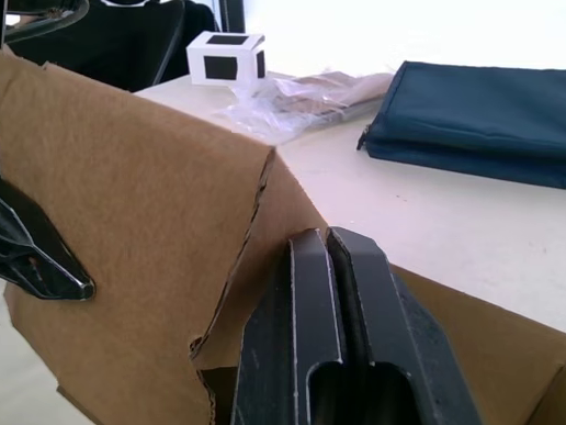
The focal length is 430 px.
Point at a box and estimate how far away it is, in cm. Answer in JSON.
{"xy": [224, 58], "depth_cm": 72.1}
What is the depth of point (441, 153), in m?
0.46
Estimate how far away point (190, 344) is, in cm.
9.3
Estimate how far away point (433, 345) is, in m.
0.06
